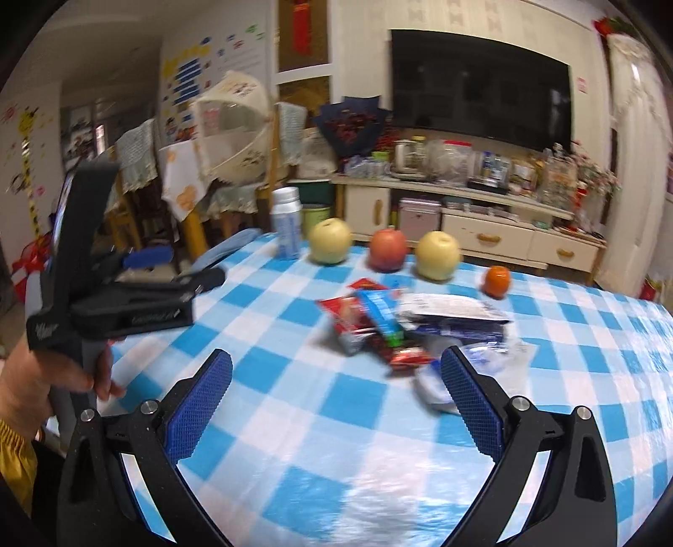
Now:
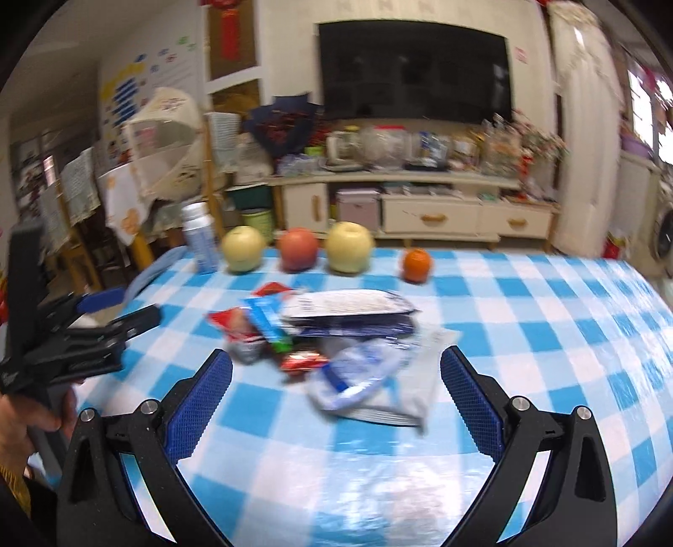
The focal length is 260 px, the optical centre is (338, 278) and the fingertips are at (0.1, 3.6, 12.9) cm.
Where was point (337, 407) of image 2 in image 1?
[447, 402]
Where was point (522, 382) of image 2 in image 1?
[581, 395]
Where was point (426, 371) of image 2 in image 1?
[517, 375]
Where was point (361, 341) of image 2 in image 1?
[464, 343]
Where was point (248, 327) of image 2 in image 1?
[357, 319]
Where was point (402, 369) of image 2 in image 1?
[499, 371]
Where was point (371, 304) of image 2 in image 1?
[472, 310]
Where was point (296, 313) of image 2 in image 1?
[415, 310]
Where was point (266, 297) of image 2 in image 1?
[373, 291]
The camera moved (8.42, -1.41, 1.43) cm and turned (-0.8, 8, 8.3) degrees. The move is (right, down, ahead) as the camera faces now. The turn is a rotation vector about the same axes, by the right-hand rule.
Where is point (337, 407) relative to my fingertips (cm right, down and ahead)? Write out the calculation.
In image 1: (447, 402)
Lens distortion: too large to triangulate
Depth by eye ≈ 19.4 cm
Right of the camera ≈ -0.1 cm
Down from the camera ≈ 10.6 cm
Offset = (right, down, depth) − fingertips = (-0.1, 10.6, 19.4) − (0.1, 3.6, 12.9) = (-0.2, 7.0, 6.5) cm
Would closing now pinch that exact spot? no
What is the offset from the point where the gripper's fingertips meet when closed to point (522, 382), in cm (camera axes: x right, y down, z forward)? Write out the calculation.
In image 1: (581, 395)
Lens distortion: too large to triangulate
Depth by eye ≈ 20.8 cm
Right of the camera ≈ 19.5 cm
Down from the camera ≈ 11.0 cm
Offset = (right, down, depth) − fingertips = (19.5, 11.0, 20.8) − (0.1, 3.6, 12.9) = (19.4, 7.4, 7.9) cm
Would closing now pinch that exact spot? no
